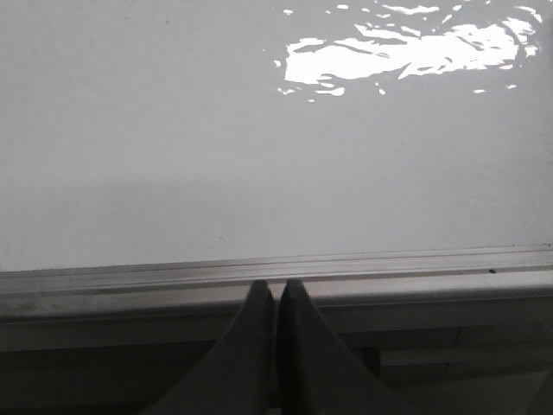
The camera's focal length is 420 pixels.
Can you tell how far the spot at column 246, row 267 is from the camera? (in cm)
Approximately 18.1 centimetres
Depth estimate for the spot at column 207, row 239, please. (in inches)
Approximately 7.2 inches
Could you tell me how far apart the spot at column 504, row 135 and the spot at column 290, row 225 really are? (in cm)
Approximately 10.4 centimetres
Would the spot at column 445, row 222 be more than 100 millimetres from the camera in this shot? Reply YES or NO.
YES
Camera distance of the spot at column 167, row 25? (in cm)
Approximately 19.8 centimetres
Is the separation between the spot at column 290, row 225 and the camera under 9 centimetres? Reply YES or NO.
NO
